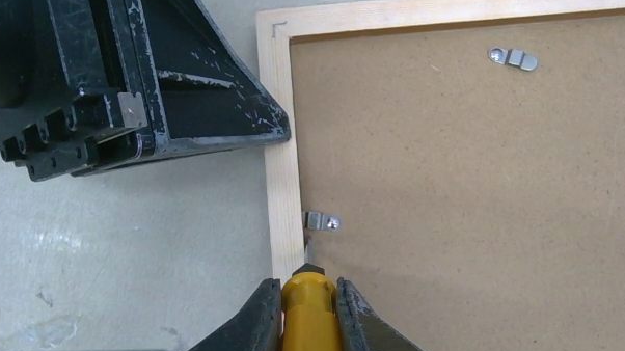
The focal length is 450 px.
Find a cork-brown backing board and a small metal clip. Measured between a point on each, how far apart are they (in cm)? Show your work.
Cork-brown backing board: at (536, 191), depth ≈ 21.0 cm
Small metal clip: at (319, 221), depth ≈ 21.0 cm
Gap in the image plane ≈ 10.3 cm
Depth gap = 21.0 - 21.0 = 0.0 cm
Straight-line distance = √(gap in the image plane² + depth gap²) = √(10.3² + 0.0²) = 10.3 cm
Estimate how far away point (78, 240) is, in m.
0.22
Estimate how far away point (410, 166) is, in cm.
21.3
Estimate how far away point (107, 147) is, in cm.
13.8
